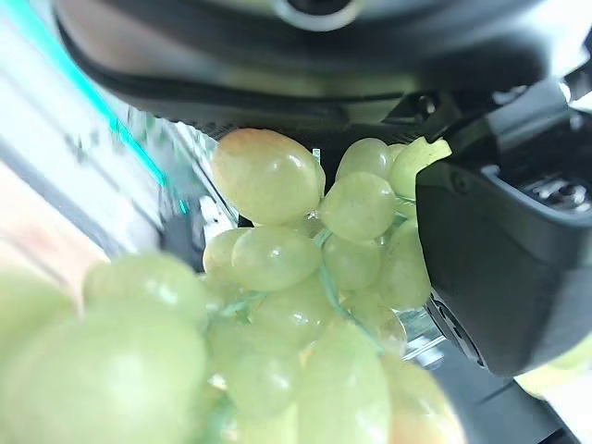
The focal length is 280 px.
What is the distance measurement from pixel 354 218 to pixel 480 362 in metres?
0.056

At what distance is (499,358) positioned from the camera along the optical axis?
0.073 metres

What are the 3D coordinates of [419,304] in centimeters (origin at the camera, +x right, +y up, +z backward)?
(3.3, -2.2, -8.6)

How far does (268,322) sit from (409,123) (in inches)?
2.36

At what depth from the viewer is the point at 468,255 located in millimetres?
65

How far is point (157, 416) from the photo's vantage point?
0.054 m

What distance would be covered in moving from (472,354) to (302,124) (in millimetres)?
81

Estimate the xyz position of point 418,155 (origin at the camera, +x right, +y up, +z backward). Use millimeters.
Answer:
(30, 21, -79)

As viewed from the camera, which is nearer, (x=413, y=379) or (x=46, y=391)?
(x=46, y=391)

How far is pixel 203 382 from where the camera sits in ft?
0.202

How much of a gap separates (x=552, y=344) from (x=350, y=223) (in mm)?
54

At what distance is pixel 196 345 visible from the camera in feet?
0.204

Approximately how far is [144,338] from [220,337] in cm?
1.7

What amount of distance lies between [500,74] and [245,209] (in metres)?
0.060

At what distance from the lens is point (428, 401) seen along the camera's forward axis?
0.223 feet

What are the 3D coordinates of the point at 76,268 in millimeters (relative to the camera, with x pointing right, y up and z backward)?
(-314, -50, -374)

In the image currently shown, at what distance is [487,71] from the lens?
0.154 feet

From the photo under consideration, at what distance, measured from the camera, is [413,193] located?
81mm

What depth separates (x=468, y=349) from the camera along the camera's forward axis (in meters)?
0.084

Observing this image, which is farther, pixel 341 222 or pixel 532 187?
pixel 341 222

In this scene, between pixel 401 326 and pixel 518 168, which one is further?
pixel 401 326
